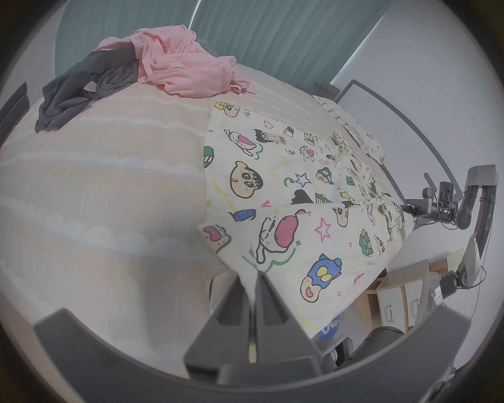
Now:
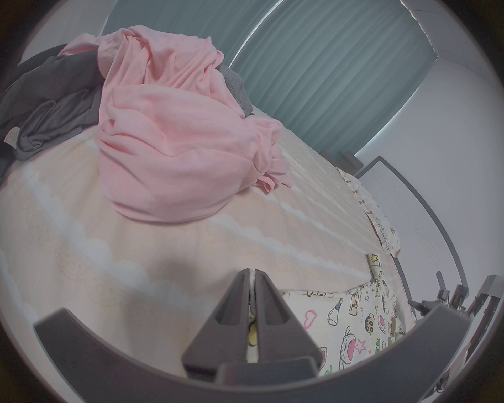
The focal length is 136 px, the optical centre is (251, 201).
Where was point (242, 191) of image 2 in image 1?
[223, 92]
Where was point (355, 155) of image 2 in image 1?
[331, 83]
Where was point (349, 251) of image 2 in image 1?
[308, 125]
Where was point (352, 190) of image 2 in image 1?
[327, 109]
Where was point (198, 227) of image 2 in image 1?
[207, 98]
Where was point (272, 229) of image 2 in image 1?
[242, 102]
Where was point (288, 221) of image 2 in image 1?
[253, 102]
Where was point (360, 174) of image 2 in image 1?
[338, 98]
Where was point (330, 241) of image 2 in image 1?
[287, 115]
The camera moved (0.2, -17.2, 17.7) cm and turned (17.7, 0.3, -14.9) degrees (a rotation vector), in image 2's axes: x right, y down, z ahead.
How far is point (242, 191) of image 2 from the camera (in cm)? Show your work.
Match in image 1: (223, 92)
Lens distortion: too large to triangulate
Depth by eye ≈ 17.8 cm
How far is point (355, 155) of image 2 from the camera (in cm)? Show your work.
Match in image 1: (331, 83)
Lens distortion: too large to triangulate
Depth by eye ≈ 135.6 cm
